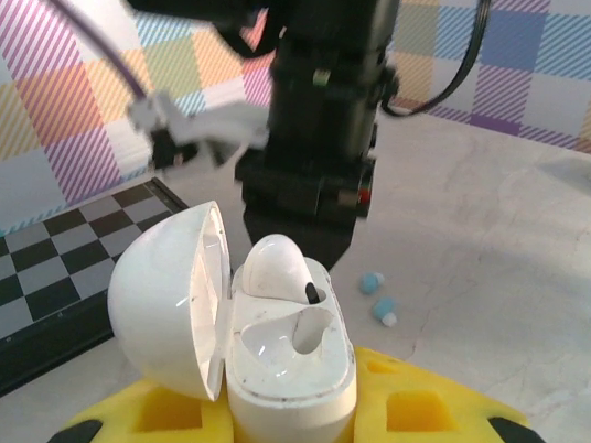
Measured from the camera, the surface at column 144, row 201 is 503 mm away.
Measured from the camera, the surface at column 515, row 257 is 446 mm away.
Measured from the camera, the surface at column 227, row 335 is 71 mm away.
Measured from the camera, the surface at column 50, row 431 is 323 mm away.
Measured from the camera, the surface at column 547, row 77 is 675 mm away.
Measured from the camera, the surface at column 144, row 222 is 468 mm away.
